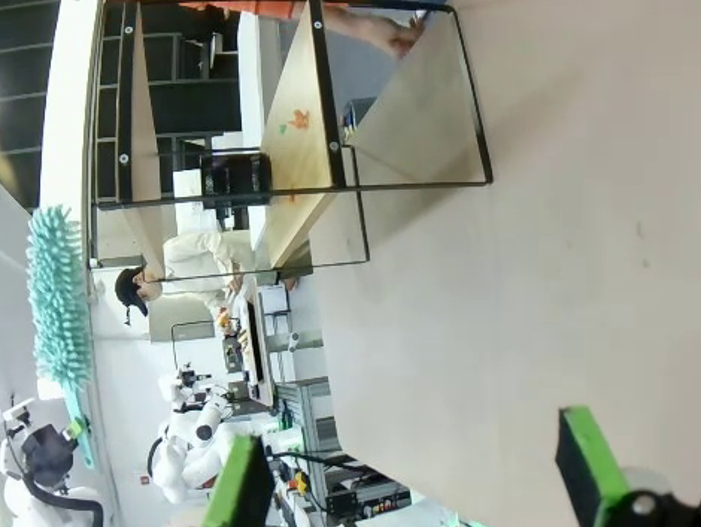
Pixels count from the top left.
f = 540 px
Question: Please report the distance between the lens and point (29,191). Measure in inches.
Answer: Roughly 192.0 inches.

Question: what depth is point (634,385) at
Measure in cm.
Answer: Roughly 33.9 centimeters.

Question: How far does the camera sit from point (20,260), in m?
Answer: Roughly 3.581 meters.

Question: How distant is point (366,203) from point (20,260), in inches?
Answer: Roughly 147.3 inches.

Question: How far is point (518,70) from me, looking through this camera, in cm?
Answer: Roughly 43.8 centimeters.

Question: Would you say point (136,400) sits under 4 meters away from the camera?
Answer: No.

